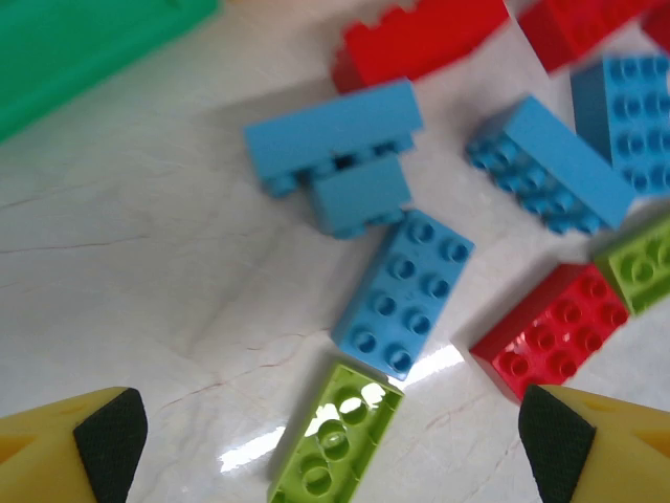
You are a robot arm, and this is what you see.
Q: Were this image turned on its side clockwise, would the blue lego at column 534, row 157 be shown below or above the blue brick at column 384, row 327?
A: below
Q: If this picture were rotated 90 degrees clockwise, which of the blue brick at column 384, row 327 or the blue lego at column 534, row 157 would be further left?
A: the blue brick
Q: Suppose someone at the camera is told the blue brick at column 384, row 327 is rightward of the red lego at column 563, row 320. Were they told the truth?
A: no
